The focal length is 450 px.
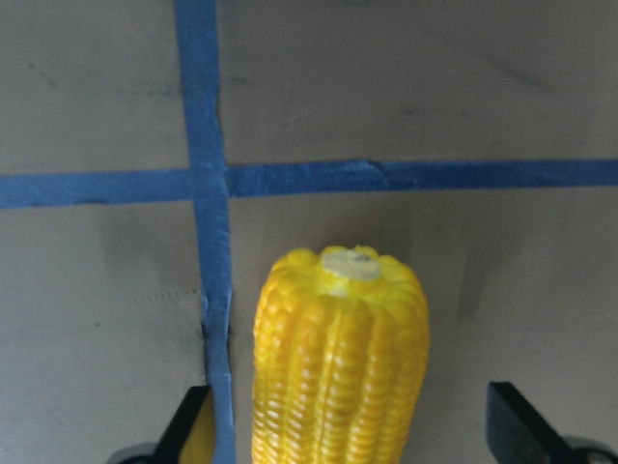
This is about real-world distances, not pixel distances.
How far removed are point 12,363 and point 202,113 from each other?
0.108 m

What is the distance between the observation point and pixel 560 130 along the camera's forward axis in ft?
0.479

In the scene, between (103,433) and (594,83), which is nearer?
(594,83)

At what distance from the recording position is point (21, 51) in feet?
0.363

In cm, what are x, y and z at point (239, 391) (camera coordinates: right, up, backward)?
(-2.8, -6.2, -17.3)

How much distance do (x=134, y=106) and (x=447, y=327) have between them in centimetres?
13.6

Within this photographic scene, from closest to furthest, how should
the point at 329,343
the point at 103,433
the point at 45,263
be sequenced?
the point at 329,343, the point at 45,263, the point at 103,433

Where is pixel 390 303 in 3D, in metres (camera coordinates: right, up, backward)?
(0.020, -0.019, -0.118)

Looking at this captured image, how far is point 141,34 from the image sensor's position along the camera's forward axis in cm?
11.4

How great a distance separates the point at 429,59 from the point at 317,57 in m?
0.033

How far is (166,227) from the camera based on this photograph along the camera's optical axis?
0.452ft

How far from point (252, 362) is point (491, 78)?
0.414ft

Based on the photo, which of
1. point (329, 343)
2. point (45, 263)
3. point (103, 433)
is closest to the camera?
point (329, 343)

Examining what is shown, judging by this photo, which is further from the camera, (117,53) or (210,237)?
(210,237)

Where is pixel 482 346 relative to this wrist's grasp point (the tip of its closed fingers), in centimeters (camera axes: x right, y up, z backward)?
(5.8, 1.1, -2.4)

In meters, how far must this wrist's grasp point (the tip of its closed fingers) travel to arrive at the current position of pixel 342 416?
0.043

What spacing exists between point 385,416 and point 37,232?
11.4 centimetres

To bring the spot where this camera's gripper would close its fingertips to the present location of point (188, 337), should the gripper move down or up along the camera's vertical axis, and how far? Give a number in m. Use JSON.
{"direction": "up", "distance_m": 0.021}

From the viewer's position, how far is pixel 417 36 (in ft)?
0.411

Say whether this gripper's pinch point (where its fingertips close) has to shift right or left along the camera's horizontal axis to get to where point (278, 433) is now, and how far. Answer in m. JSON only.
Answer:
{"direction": "left", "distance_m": 0.022}

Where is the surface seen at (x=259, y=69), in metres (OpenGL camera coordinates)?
(-0.015, 0.044, -0.122)

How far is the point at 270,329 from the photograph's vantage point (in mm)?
122

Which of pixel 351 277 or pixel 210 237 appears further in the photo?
pixel 210 237

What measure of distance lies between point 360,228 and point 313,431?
64mm

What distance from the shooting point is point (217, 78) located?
12.1 centimetres

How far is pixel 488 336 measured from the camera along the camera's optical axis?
18.2 cm

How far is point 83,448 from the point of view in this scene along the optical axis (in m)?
0.172
